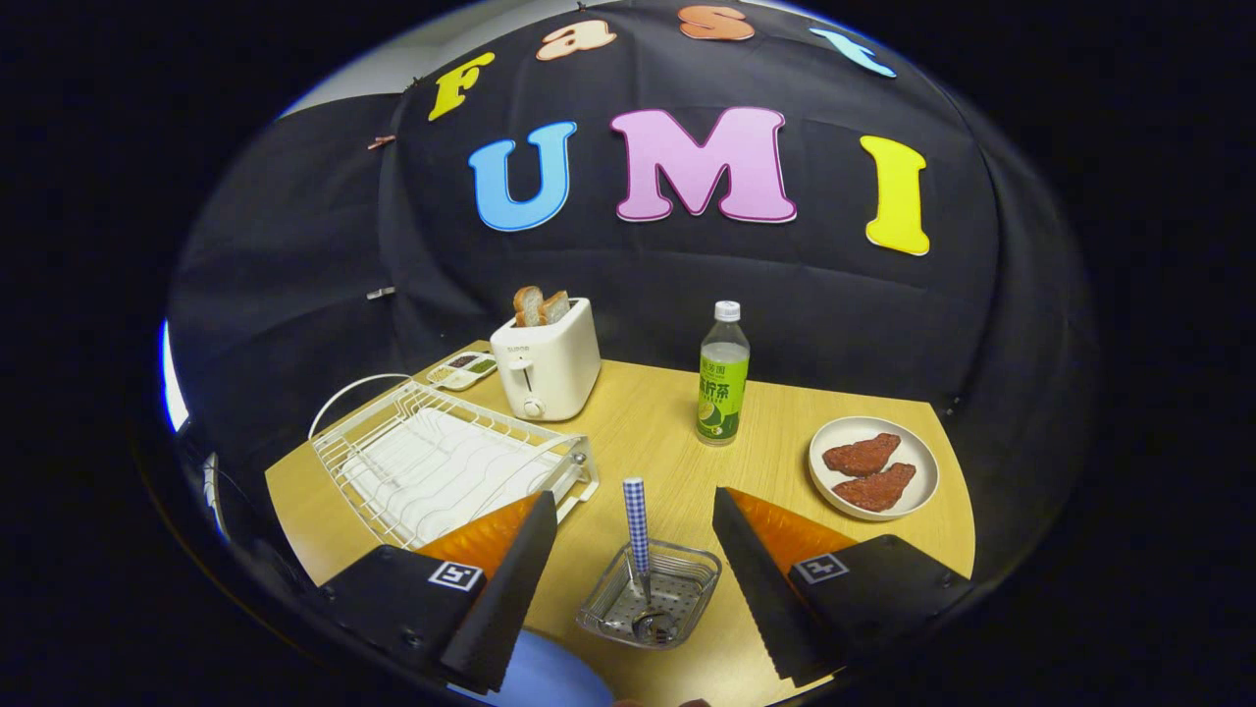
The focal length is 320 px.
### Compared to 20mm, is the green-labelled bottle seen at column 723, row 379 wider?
Yes

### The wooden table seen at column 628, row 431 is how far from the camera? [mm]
Around 447mm

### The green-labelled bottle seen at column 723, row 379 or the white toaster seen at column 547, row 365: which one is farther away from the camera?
The white toaster

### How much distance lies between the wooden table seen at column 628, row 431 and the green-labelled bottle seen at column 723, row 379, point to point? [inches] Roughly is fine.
Around 7in

